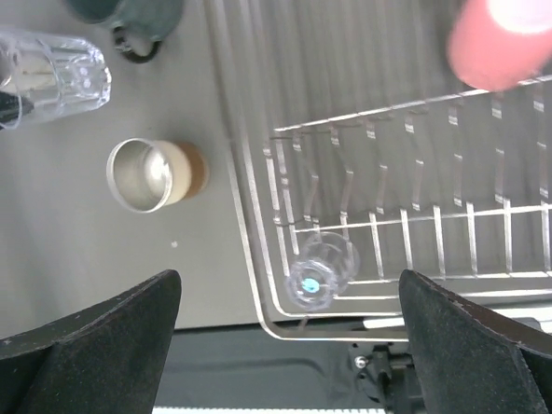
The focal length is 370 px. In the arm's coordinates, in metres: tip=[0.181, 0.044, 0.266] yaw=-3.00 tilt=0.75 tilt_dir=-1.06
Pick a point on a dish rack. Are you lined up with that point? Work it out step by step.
Dish rack: pixel (452, 182)
Where the gripper would land if it went straight down: (368, 203)
Error right in the picture ≈ 0.081 m
Error up in the picture ≈ 0.026 m
Picture right, in the arm's axes = (cos(yaw), sin(yaw)) = (cos(-3.00), sin(-3.00)) = (-0.990, -0.141)
Picture up, in the arm's axes = (-sin(yaw), cos(yaw)) = (0.141, -0.990)
Move = error right · picture right + error up · picture up = 0.081 · (-0.990, -0.141) + 0.026 · (0.141, -0.990) = (-0.077, -0.037) m
New position = tip + move = (0.181, 0.044) + (-0.077, -0.037) = (0.104, 0.007) m
Distance to move = √((-0.077)² + (-0.037)²) = 0.085 m
Lined up (within 0.02 m)? 0.085 ≥ 0.02, so no
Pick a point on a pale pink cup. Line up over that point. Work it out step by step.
Pale pink cup: pixel (502, 41)
Where the gripper would land if it went straight down: (368, 203)
Error right in the picture ≈ 0.093 m
Error up in the picture ≈ 0.120 m
Picture right, in the arm's axes = (cos(yaw), sin(yaw)) = (cos(-3.00), sin(-3.00)) = (-0.990, -0.141)
Picture up, in the arm's axes = (-sin(yaw), cos(yaw)) = (0.141, -0.990)
Move = error right · picture right + error up · picture up = 0.093 · (-0.990, -0.141) + 0.120 · (0.141, -0.990) = (-0.075, -0.132) m
New position = tip + move = (0.181, 0.044) + (-0.075, -0.132) = (0.106, -0.088) m
Distance to move = √((-0.075)² + (-0.132)²) = 0.152 m
Lined up to begin with (within 0.02 m)? 0.152 ≥ 0.02, so no
